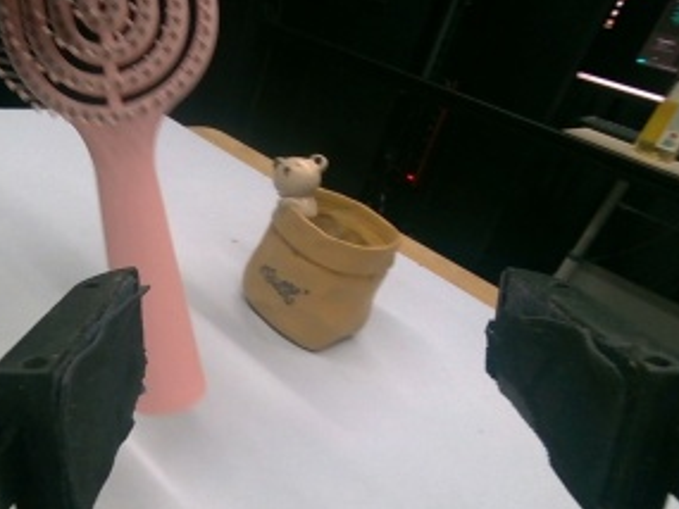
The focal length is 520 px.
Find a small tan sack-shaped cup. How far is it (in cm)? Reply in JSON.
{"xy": [322, 258], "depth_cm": 28.7}
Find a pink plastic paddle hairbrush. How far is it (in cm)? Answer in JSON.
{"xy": [98, 48], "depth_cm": 16.7}
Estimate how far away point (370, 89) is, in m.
1.83
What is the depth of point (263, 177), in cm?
57.3
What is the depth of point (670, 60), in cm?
131.0
